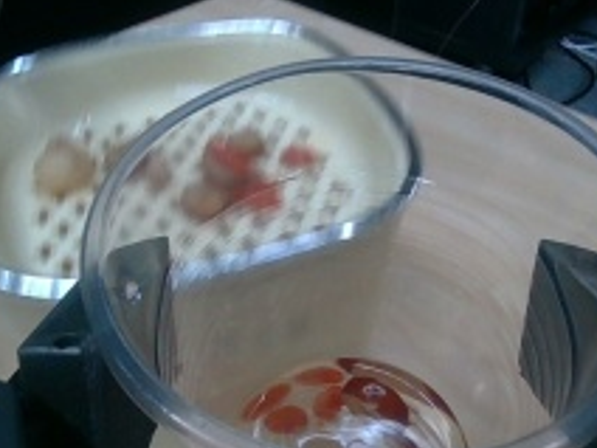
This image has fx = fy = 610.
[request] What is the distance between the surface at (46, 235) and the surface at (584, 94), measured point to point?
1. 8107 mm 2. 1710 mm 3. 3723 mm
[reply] 2.
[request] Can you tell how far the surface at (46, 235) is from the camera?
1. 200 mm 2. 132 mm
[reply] 1.
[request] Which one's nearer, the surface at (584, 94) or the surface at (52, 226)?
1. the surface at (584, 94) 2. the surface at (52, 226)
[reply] 2.
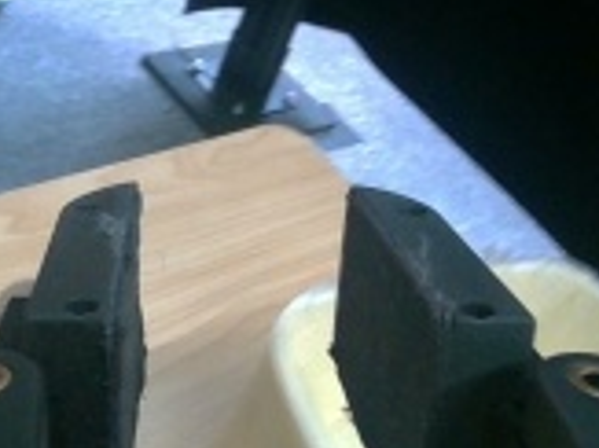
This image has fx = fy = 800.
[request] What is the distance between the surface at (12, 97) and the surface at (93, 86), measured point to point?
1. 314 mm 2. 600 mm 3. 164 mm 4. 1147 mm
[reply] 3.
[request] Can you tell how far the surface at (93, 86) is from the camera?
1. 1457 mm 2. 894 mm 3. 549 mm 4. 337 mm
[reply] 1.
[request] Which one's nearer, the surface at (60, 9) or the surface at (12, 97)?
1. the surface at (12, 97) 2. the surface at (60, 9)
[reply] 1.
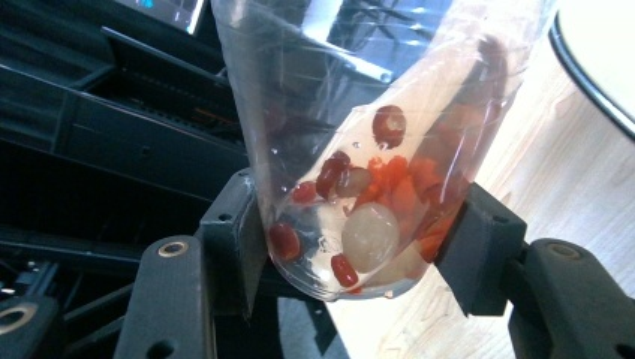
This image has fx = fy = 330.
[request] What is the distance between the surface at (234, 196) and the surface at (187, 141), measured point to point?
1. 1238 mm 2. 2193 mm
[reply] 1.
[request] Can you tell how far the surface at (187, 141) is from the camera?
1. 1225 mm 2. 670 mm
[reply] 1.
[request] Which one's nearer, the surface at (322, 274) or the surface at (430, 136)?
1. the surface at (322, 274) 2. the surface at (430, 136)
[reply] 2.
